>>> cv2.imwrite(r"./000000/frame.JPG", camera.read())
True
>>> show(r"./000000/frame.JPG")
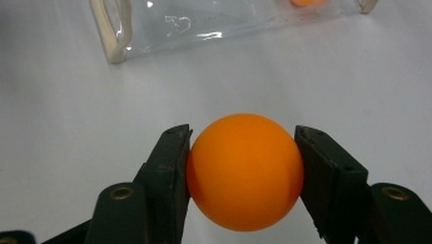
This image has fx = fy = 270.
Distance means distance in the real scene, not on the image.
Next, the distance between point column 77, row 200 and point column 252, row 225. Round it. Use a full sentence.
The distance from point column 77, row 200 to point column 252, row 225 is 15 centimeters.
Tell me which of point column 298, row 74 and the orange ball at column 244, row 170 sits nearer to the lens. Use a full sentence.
Between point column 298, row 74 and the orange ball at column 244, row 170, the lens is nearest to the orange ball at column 244, row 170.
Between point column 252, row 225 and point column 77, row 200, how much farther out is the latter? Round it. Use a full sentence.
The depth of point column 77, row 200 exceeds that of point column 252, row 225 by 11 centimeters.
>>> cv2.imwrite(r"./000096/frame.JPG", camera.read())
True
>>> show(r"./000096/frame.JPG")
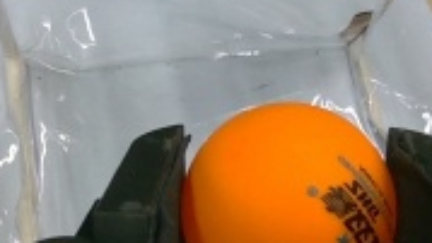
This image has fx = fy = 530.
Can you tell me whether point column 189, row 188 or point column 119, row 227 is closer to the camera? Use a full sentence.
Looking at point column 189, row 188 and point column 119, row 227, the camera sits closer to point column 119, row 227.
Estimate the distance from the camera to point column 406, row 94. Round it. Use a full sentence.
The camera is separated from point column 406, row 94 by 39 centimeters.
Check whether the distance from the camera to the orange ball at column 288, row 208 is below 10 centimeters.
yes
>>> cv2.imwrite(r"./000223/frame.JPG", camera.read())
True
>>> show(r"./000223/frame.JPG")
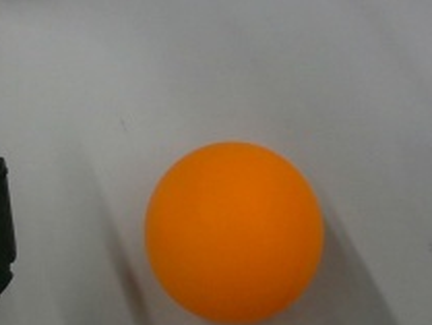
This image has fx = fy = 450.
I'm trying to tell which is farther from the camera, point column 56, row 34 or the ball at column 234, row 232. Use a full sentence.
Of point column 56, row 34 and the ball at column 234, row 232, the one sitting further away is point column 56, row 34.
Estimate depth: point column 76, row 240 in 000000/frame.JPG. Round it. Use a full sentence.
Point column 76, row 240 in 000000/frame.JPG appears at a camera distance of 6 centimeters.
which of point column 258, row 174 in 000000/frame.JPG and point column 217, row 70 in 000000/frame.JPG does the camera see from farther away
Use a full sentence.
Comparing point column 258, row 174 in 000000/frame.JPG with point column 217, row 70 in 000000/frame.JPG, the object at greater depth is point column 217, row 70 in 000000/frame.JPG.
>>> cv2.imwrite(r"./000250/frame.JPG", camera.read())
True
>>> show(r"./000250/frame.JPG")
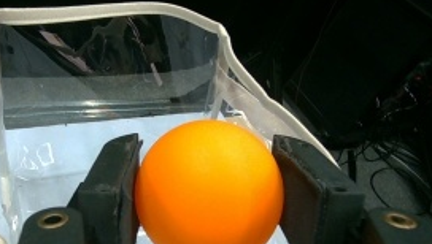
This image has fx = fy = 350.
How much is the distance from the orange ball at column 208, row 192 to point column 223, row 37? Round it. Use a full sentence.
A straight line from the orange ball at column 208, row 192 to point column 223, row 37 would be 25 centimeters long.
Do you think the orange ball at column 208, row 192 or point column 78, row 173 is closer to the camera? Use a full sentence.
Looking at the orange ball at column 208, row 192 and point column 78, row 173, what sits nearer the lens is the orange ball at column 208, row 192.
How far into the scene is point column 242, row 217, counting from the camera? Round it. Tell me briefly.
The depth at point column 242, row 217 is 8 centimeters.
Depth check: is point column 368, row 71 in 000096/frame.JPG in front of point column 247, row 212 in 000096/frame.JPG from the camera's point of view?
no
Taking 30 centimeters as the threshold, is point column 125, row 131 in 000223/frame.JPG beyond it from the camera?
no
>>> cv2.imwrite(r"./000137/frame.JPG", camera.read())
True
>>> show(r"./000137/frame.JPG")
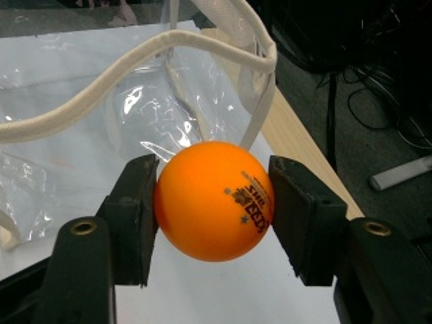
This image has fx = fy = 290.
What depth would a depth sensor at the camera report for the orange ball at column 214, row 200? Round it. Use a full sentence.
The orange ball at column 214, row 200 has a depth from the camera of 8 centimeters.
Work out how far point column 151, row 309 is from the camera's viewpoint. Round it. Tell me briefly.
Point column 151, row 309 is at a depth of 27 centimeters.
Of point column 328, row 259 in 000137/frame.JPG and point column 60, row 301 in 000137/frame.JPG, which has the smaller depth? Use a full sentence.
Of the two, point column 328, row 259 in 000137/frame.JPG and point column 60, row 301 in 000137/frame.JPG, the one nearest the camera is point column 60, row 301 in 000137/frame.JPG.
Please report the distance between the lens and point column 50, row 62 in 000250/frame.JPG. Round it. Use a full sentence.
The distance between the lens and point column 50, row 62 in 000250/frame.JPG is 29 centimeters.
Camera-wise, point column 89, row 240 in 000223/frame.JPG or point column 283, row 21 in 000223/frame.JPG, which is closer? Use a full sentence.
The nearer to the camera, of point column 89, row 240 in 000223/frame.JPG and point column 283, row 21 in 000223/frame.JPG, is point column 89, row 240 in 000223/frame.JPG.
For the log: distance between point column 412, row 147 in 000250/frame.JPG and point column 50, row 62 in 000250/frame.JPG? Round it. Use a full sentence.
The straight-line distance between point column 412, row 147 in 000250/frame.JPG and point column 50, row 62 in 000250/frame.JPG is 198 centimeters.
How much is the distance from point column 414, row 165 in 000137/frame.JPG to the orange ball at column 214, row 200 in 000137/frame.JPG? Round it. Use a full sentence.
The distance from point column 414, row 165 in 000137/frame.JPG to the orange ball at column 214, row 200 in 000137/frame.JPG is 161 centimeters.
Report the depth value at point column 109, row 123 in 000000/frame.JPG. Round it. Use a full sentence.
From where the picture was taken, point column 109, row 123 in 000000/frame.JPG is about 20 centimeters away.
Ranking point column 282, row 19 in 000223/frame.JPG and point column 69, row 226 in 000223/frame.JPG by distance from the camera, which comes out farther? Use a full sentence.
Of point column 282, row 19 in 000223/frame.JPG and point column 69, row 226 in 000223/frame.JPG, the more distant from the viewpoint is point column 282, row 19 in 000223/frame.JPG.
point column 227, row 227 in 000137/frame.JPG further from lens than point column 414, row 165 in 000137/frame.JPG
no
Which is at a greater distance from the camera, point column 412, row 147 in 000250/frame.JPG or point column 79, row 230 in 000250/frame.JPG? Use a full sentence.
Of point column 412, row 147 in 000250/frame.JPG and point column 79, row 230 in 000250/frame.JPG, the one sitting further away is point column 412, row 147 in 000250/frame.JPG.
